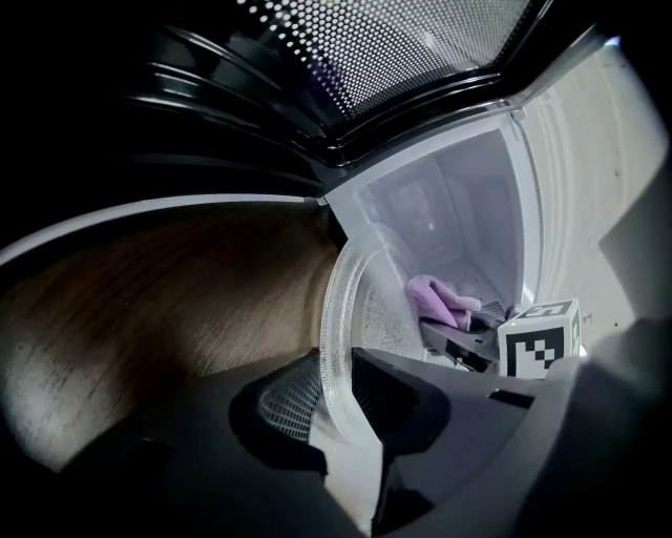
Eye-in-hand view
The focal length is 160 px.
camera depth of the cloth @ [435, 299] (cm) ... 18.2
pixel [457, 346] observed depth (cm) ... 14.3
pixel [247, 309] depth (cm) ... 7.9
depth reading for pixel [224, 214] (cm) ... 8.0
pixel [247, 356] depth (cm) ... 7.0
